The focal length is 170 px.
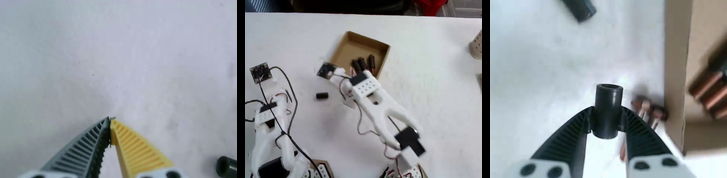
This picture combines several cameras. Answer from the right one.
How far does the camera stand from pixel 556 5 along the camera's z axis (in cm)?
13.1

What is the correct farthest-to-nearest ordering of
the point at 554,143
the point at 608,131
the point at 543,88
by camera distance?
the point at 543,88 > the point at 608,131 > the point at 554,143

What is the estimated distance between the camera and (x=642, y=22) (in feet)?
0.46

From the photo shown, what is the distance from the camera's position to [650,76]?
0.509 ft

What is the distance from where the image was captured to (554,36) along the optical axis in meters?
0.14

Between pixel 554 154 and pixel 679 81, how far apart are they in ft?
0.32

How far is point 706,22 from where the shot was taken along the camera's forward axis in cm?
14.4

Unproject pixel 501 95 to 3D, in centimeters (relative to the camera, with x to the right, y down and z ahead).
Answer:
(-9.7, 0.5, 14.7)

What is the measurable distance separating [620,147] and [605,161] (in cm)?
2.2

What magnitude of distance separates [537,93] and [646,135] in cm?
10.4

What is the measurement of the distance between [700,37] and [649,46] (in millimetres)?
45

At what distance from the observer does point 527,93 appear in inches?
5.86

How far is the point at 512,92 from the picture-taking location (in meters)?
0.15

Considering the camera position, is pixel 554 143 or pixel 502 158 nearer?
pixel 554 143

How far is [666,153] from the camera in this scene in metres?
0.09

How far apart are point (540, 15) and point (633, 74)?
0.296 ft

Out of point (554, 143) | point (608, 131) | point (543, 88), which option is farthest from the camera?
point (543, 88)

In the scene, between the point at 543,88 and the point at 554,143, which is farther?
the point at 543,88

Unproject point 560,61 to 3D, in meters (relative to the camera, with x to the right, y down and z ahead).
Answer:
(-0.044, -0.024, 0.144)

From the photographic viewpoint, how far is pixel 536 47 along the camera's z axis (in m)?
0.14

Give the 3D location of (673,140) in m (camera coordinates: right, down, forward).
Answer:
(0.056, 0.046, 0.151)

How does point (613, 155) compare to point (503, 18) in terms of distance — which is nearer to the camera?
point (503, 18)

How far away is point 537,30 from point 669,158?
130 mm
